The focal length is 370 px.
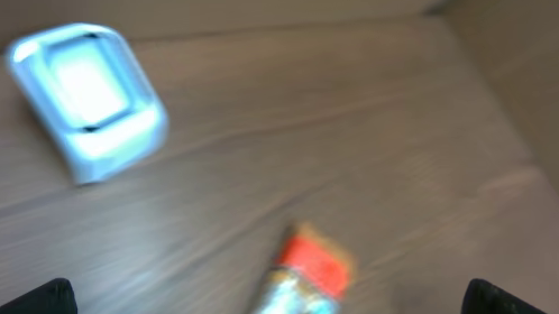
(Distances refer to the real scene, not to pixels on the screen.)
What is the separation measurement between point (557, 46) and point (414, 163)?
0.396 meters

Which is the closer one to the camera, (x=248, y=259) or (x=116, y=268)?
(x=116, y=268)

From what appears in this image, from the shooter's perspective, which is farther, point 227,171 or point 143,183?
point 227,171

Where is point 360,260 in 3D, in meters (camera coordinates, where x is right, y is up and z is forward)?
(0.106, -0.136, 0.475)

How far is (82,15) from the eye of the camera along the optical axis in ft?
1.255

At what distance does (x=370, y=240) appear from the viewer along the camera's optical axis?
497 millimetres

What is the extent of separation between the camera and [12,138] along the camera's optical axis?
34.3cm

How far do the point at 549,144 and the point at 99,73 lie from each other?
2.775ft

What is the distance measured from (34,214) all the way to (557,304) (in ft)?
2.575

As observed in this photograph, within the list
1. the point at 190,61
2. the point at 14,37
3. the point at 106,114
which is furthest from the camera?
the point at 190,61

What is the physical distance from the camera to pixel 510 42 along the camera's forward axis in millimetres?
783

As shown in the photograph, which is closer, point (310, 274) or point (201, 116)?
point (310, 274)

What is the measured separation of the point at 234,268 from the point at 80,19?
317 mm

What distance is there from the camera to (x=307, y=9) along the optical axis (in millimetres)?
583

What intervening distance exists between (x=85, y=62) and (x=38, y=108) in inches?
2.26

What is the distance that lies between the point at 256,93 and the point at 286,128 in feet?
0.211

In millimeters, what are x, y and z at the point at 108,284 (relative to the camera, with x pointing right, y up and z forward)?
(-161, -120, 330)

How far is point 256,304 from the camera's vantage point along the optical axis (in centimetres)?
38.7

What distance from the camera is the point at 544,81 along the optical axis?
750 mm

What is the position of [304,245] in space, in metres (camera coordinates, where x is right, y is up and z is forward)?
(0.028, -0.099, 0.407)

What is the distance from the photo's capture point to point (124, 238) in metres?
0.352

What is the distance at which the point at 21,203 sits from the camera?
324 mm

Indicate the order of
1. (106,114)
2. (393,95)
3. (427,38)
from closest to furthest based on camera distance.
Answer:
1. (106,114)
2. (393,95)
3. (427,38)
